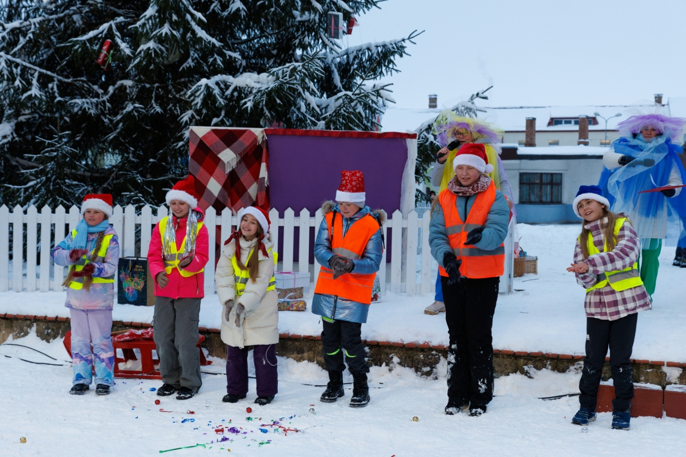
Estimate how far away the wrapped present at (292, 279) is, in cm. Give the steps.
Endpoints: (275, 280), (309, 279)
Actual size ≈ 34.1 cm
Size in the image = √((309 - 275)² + (280 - 279)²) = 34 px
Focal length ≈ 590 px
Distance = focal length · actual size / size in the image = 590 · 34.1 / 34 = 591.7 cm
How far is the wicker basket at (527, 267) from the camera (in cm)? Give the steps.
Endpoints: (513, 266), (537, 266)
Actual size ≈ 32.9 cm
Size in the image = 537 - 513 = 24 px
Distance = focal length · actual size / size in the image = 590 · 32.9 / 24 = 808.8 cm
